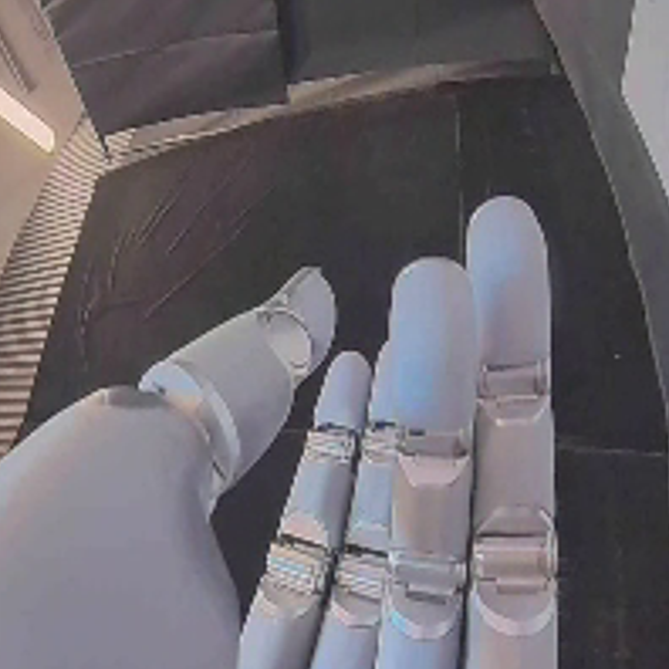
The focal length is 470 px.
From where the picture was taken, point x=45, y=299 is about 1148 mm away.
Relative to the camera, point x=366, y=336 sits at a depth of 877 mm.
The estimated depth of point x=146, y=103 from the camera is 1315 mm.
